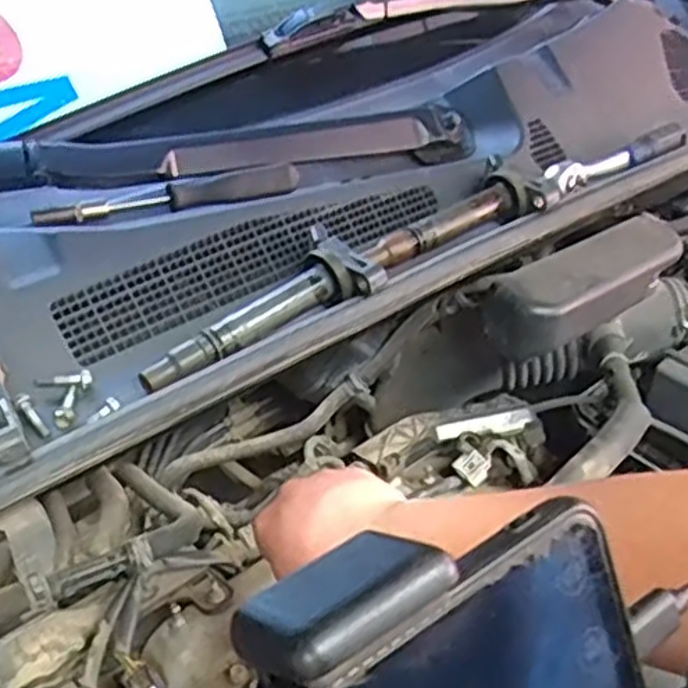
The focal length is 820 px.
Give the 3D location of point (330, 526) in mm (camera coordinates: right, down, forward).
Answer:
(-8, 98, 444)

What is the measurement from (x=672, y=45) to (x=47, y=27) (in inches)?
42.32

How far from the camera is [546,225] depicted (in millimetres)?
644

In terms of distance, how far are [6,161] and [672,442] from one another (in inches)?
24.72

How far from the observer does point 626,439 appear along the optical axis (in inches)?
28.04

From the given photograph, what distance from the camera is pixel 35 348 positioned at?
49.1 cm

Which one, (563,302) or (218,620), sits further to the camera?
(563,302)

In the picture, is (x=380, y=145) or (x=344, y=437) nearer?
(x=380, y=145)

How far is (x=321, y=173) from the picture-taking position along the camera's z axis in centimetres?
68.4

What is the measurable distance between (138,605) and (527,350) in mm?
382

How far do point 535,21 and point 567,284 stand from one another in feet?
1.161

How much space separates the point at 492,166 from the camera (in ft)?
2.192

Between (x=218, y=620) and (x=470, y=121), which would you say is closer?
(x=218, y=620)

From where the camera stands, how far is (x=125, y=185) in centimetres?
57.8

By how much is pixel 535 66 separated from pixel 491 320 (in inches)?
9.97

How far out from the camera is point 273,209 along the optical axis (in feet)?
1.962

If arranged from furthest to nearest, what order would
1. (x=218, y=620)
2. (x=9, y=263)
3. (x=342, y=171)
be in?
(x=342, y=171) > (x=218, y=620) > (x=9, y=263)

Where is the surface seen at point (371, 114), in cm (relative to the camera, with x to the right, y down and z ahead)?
(2.4, -19.9, 71.8)

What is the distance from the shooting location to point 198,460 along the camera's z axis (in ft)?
2.524

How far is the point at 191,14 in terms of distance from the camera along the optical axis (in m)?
1.532

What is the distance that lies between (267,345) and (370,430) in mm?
463

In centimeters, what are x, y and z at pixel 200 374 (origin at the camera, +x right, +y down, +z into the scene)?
(-8.3, 1.8, 47.4)

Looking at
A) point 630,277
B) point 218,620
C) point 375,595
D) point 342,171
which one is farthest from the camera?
point 630,277
